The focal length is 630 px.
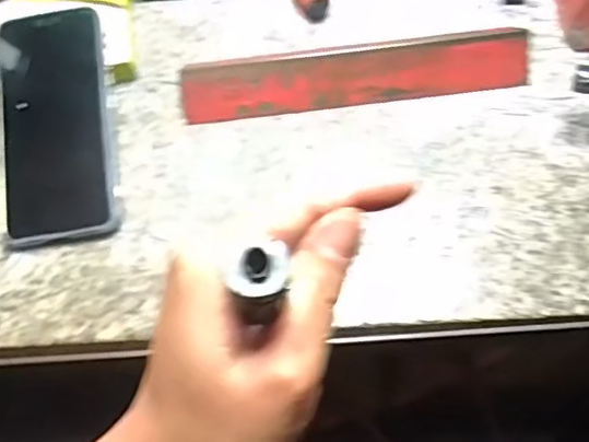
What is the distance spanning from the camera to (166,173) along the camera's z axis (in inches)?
16.06

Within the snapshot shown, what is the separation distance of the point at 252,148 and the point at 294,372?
0.248 meters

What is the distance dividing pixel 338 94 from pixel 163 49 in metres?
0.134

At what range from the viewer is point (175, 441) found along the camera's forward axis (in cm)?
19.4

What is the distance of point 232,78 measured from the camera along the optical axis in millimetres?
412

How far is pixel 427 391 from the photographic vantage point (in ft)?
3.127

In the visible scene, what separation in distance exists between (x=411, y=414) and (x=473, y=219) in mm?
647

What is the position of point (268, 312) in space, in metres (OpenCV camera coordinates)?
(-0.008, 0.027, 0.189)

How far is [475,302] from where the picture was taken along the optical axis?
36.3 cm

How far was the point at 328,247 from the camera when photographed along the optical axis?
0.655ft

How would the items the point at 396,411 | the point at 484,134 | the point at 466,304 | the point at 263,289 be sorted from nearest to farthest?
the point at 263,289
the point at 466,304
the point at 484,134
the point at 396,411

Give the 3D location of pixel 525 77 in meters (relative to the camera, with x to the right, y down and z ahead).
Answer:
(0.154, -0.096, 0.420)

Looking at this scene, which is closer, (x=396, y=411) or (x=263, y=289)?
(x=263, y=289)

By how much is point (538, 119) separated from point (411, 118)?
0.080 m

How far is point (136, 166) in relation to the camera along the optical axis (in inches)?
16.11

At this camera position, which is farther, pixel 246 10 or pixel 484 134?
pixel 246 10

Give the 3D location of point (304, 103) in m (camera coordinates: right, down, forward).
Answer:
(0.007, -0.078, 0.420)

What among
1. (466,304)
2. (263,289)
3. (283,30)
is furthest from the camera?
(283,30)

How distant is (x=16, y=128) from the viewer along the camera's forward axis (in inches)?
18.46

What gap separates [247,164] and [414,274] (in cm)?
12.9

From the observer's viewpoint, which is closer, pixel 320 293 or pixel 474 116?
pixel 320 293

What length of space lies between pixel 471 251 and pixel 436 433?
65.6 centimetres

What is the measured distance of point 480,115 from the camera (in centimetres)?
41.1
